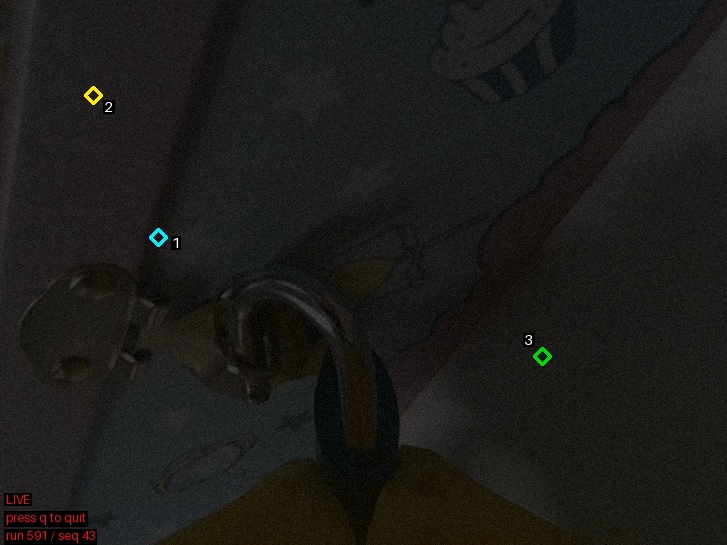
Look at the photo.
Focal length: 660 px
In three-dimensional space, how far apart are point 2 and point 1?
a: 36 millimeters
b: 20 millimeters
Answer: b
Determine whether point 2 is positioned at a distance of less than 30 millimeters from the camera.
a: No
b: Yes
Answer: a
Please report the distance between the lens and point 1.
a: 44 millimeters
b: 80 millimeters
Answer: b
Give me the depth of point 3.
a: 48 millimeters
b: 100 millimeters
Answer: b
